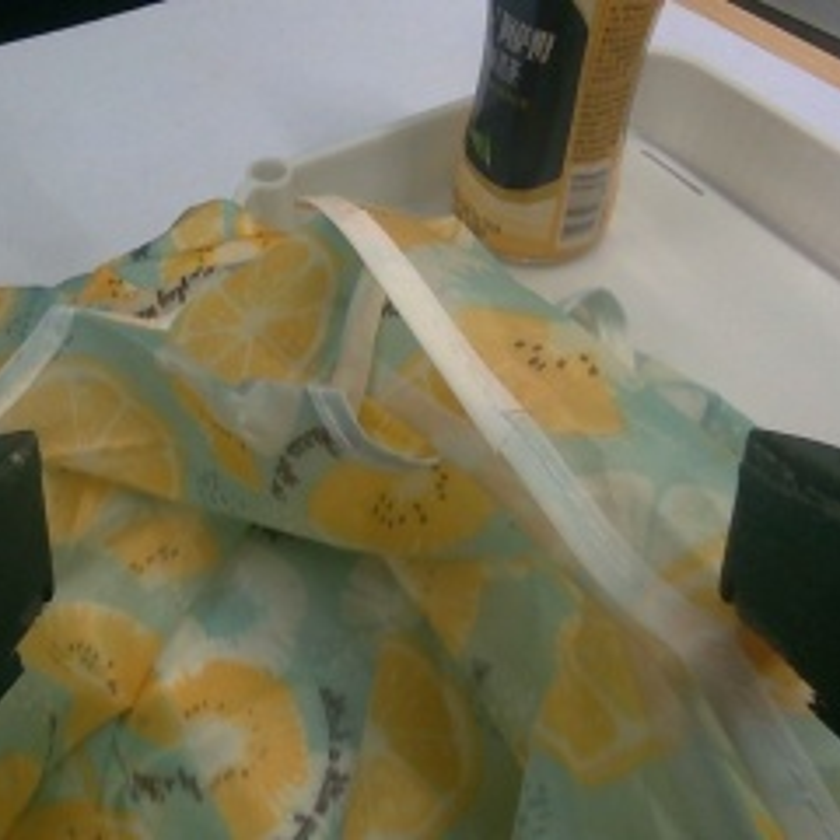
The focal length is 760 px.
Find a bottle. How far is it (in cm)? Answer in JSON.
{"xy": [565, 43], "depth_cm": 22.2}
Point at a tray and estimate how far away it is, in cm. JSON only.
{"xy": [803, 288], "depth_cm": 27.7}
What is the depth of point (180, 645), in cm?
20.3
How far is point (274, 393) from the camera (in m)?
0.15
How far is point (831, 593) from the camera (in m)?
0.07
